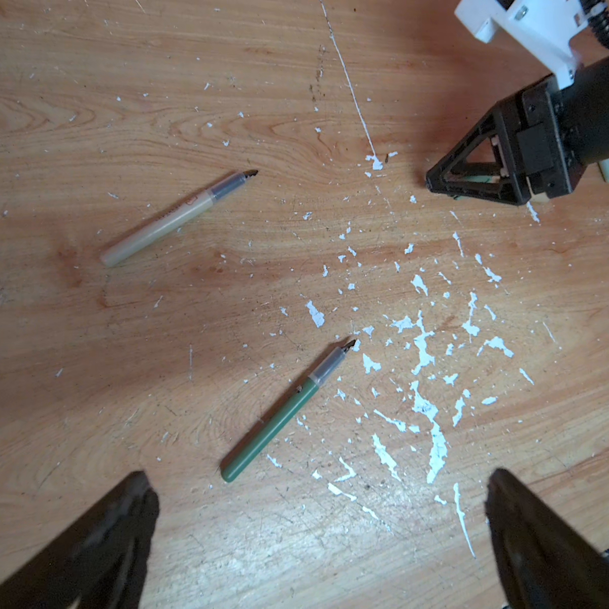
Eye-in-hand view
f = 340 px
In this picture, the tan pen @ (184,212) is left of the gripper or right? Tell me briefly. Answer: My answer: left.
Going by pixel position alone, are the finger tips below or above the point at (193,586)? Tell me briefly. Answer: The finger tips appear above the point at (193,586) in the 2D image.
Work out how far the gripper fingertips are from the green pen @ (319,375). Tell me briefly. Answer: My estimate: 14.7cm.
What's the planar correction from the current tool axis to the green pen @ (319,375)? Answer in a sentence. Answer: Go 0.4cm right and 6.9cm down.
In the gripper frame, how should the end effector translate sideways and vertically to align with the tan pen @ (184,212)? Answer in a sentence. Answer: Shift 8.9cm left and 2.9cm up.
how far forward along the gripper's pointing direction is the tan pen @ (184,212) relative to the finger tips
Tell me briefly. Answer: Still 17.1cm.
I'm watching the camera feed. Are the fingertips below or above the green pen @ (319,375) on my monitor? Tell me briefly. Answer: In the shot, the fingertips are below the green pen @ (319,375).
